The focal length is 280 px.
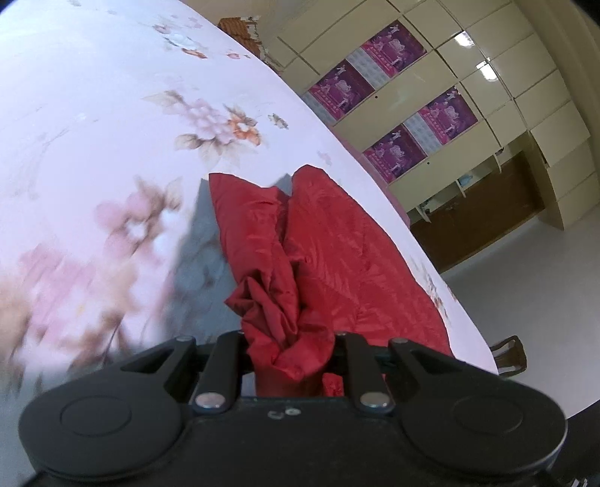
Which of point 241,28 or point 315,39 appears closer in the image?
point 241,28

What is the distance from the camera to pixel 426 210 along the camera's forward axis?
2.917m

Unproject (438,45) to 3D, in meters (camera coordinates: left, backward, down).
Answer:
(-1.229, -1.632, -1.752)

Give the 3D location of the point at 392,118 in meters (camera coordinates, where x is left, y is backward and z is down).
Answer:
(-0.874, -2.168, -1.185)

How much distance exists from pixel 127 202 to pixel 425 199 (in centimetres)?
277.1

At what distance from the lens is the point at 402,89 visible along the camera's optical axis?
198.6 cm

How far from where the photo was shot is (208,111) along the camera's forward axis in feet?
0.899

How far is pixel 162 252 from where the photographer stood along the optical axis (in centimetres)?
14.5

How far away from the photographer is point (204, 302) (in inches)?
5.97

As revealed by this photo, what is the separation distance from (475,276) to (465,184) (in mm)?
1154

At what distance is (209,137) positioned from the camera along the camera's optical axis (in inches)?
9.83

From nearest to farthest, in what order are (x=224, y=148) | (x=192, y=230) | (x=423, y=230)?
(x=192, y=230), (x=224, y=148), (x=423, y=230)

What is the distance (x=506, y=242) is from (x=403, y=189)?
1.730m

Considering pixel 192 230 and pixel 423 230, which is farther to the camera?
pixel 423 230

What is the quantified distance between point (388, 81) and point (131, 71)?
2.404m

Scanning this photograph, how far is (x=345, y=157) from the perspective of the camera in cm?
58.9

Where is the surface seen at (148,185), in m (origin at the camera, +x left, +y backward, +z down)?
(0.095, -0.161, -0.044)

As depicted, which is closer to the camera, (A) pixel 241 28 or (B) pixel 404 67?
(A) pixel 241 28

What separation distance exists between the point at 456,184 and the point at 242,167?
9.778 ft

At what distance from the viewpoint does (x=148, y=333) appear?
0.384 feet

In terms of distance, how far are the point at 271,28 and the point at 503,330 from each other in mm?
3454

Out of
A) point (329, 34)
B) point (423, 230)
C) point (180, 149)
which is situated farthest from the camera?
point (423, 230)

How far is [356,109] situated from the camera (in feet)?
7.263
